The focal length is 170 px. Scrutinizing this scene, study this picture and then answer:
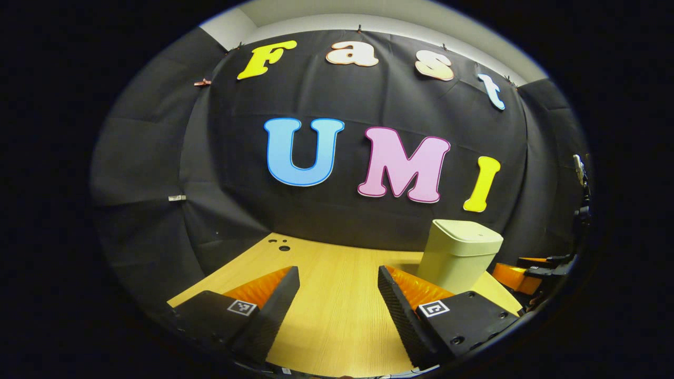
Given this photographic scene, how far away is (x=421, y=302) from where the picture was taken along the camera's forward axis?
0.255 ft

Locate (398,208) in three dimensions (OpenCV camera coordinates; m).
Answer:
(0.261, 0.066, 0.677)

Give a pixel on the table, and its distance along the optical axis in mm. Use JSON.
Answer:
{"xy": [337, 295], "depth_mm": 452}

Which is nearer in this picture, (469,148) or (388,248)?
(469,148)

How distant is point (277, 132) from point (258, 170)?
0.676ft

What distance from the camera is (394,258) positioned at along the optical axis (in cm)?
70.6

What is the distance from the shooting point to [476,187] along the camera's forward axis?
22.77 inches

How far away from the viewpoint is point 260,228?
0.80 metres

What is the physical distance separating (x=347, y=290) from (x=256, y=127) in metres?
0.83

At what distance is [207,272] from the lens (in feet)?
1.99

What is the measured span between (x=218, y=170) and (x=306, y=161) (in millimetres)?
478

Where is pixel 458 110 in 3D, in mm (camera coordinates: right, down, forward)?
(549, -434, 523)

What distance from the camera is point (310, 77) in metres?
0.58

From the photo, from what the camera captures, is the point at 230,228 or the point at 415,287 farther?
the point at 230,228

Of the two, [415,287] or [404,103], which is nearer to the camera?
[415,287]

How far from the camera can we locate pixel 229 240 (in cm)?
72.8

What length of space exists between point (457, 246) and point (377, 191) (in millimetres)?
416

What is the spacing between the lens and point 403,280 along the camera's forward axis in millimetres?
113
